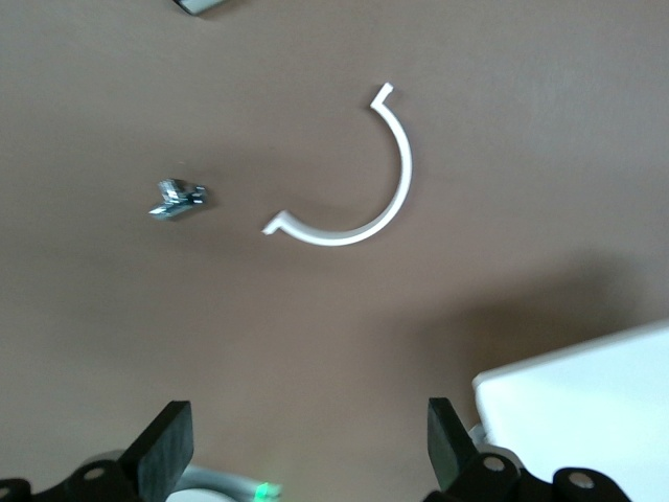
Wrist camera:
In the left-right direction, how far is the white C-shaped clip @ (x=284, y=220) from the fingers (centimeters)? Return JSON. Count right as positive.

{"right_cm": -4.7}

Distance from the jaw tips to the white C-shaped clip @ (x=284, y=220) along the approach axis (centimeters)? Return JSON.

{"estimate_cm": 27.8}

